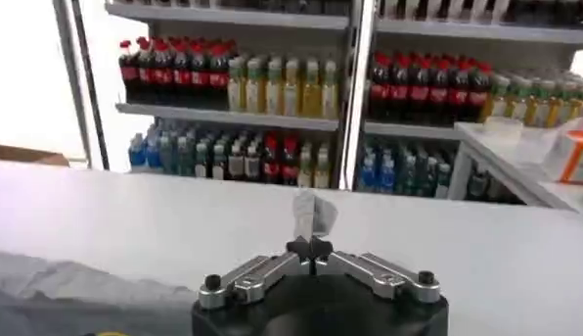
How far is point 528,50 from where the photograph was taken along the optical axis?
1367 mm

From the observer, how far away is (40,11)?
6.127 ft

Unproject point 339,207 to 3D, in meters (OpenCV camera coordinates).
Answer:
(0.072, 0.058, 0.479)

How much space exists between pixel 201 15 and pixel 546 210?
1.159m

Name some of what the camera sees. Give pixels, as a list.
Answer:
- shirt [312,213]

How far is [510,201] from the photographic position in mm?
1241

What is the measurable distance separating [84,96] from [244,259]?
2106 millimetres

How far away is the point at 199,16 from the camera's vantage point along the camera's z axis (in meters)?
1.174

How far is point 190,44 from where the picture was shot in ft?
4.258

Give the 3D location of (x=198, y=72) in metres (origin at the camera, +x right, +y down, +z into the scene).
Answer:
(-0.351, -0.360, 1.240)

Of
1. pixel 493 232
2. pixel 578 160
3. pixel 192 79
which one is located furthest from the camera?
pixel 192 79

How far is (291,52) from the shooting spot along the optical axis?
1.501 meters

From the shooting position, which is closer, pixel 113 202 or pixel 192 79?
pixel 113 202

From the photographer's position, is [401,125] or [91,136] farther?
[91,136]

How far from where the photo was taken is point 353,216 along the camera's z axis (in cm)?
45.4

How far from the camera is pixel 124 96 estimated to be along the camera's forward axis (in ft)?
4.368

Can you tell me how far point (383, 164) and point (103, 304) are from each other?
1126mm

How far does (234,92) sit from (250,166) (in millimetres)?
295
